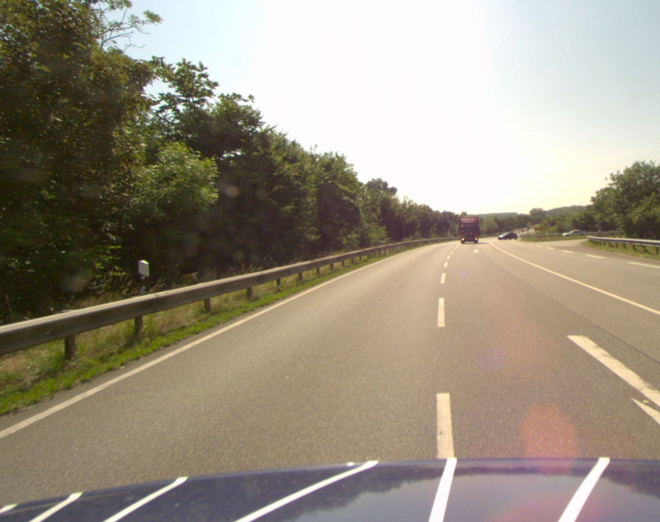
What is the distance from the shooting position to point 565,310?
808 centimetres

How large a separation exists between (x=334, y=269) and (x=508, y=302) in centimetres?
1067

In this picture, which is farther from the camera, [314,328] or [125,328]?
[314,328]

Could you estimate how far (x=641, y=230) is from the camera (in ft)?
136

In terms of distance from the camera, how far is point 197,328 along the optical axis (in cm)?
906

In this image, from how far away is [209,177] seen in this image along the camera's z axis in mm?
15778

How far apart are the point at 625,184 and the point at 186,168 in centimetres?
4588

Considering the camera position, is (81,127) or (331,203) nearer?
(81,127)

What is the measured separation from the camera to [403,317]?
28.3ft

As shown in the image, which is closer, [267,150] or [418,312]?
[418,312]

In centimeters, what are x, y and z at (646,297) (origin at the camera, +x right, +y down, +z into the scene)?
(703, 87, 873)

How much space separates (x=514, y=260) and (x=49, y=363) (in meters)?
19.6

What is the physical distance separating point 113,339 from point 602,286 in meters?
10.5

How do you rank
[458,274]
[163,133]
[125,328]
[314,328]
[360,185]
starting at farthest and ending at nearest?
[360,185], [163,133], [458,274], [314,328], [125,328]

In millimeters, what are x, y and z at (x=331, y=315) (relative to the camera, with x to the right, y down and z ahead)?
(120, 1103, 9555)

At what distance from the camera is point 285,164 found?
24.8 metres

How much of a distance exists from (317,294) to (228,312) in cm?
288

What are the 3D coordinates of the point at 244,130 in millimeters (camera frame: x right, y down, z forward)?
(-3703, -6142, 22616)

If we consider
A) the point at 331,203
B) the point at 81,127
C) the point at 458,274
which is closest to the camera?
the point at 81,127

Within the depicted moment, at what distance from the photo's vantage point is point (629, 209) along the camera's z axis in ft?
137

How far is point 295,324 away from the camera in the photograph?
345 inches

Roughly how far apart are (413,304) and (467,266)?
1021 cm

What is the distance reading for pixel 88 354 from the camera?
7.47 meters
